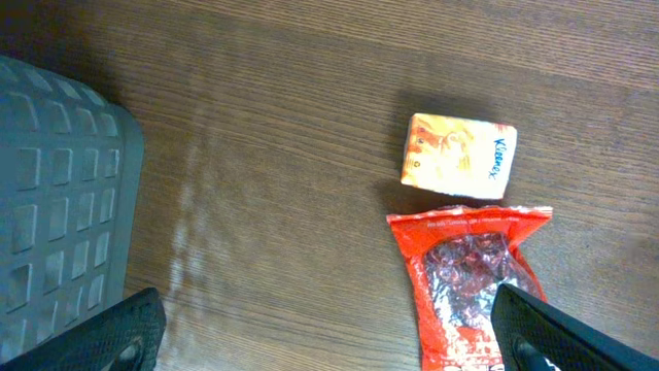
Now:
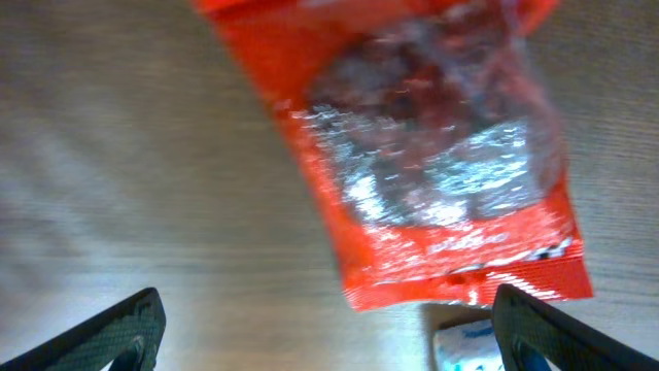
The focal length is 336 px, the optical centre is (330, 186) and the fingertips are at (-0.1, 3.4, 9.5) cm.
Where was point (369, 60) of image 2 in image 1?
[450, 247]
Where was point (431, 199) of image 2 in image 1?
[476, 313]
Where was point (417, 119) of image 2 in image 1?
[469, 272]
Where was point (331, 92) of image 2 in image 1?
[434, 257]
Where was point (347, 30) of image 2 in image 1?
[443, 235]
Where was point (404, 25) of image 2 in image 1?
[465, 236]
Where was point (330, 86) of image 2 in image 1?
[434, 254]
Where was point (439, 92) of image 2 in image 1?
[478, 263]
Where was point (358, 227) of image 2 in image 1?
[439, 323]
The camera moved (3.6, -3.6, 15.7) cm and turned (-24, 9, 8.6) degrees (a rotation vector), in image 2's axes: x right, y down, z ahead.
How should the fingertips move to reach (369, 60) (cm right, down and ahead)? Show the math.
Same point in image 1: (450, 247)
Lens distortion: small
With the camera's turn undone = (450, 247) rotated by (24, -9, -8.6) degrees = (392, 90)
Parallax in y = 90 - 60 = 30 px
Pixels from centre = 90 - 186 = -96 px
Depth = (focal length * move down - pixels from centre * move ahead) / parallax = (336 * (-3.6) - (-96) * 15.7) / 30 = (-1209.6 - (-1507.2)) / 30 = 297.6 / 30 = 9.9 cm
Right of the camera = (x - centre x) * depth / focal length = (369 - 330) * 9.9 / 336 = 1.1 cm
Down from the camera = (y - centre y) * depth / focal length = (60 - 186) * 9.9 / 336 = -3.7 cm
From the fingertips = (right, down, depth) - fingertips = (1.1, -3.7, 9.9) - (-0.1, 3.4, 9.5) = (1.2, -7.1, 0.4) cm
If I closed now, would that point be between the fingertips? no
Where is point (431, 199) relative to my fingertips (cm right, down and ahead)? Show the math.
Same point in image 1: (476, 313)
Lens distortion: small
With the camera's turn undone = (476, 313) rotated by (24, -9, -8.6) degrees = (416, 147)
Parallax in y = 147 - 199 = -52 px
Pixels from centre = 147 - 186 = -39 px
Depth = (focal length * move down - pixels from centre * move ahead) / parallax = (336 * (-3.6) - (-39) * 15.7) / (-52) = (-1209.6 - (-612.3)) / (-52) = -597.3 / (-52) = 11.5 cm
Right of the camera = (x - centre x) * depth / focal length = (431 - 330) * 11.5 / 336 = 3.5 cm
Down from the camera = (y - centre y) * depth / focal length = (199 - 186) * 11.5 / 336 = 0.4 cm
From the fingertips = (right, down, depth) - fingertips = (3.5, 0.4, 11.5) - (-0.1, 3.4, 9.5) = (3.6, -3.0, 2.0) cm
If I closed now, would that point be between the fingertips? no
